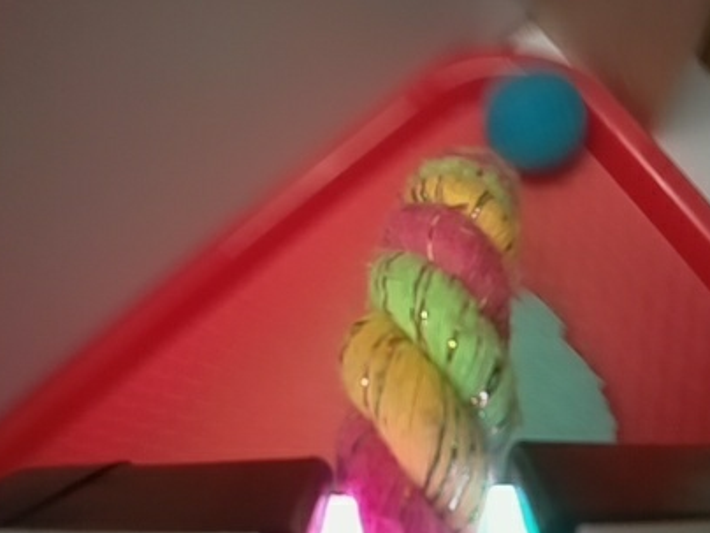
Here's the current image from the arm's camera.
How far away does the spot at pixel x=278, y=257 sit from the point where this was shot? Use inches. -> Along the camera's viewing axis, the spot at pixel x=278, y=257 is 10.4 in out.
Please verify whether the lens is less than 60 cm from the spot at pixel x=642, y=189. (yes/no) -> yes
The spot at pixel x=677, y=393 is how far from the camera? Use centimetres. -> In camera coordinates, the spot at pixel x=677, y=393 has a depth of 20.9 cm.
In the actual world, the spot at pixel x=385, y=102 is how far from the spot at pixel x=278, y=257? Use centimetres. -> The 3D distance between the spot at pixel x=385, y=102 and the spot at pixel x=278, y=257 comes to 8.3 cm.
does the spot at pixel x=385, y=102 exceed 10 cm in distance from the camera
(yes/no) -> yes
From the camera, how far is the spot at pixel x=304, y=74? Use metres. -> Along the camera's viewing axis, the spot at pixel x=304, y=74 is 0.218 m out.
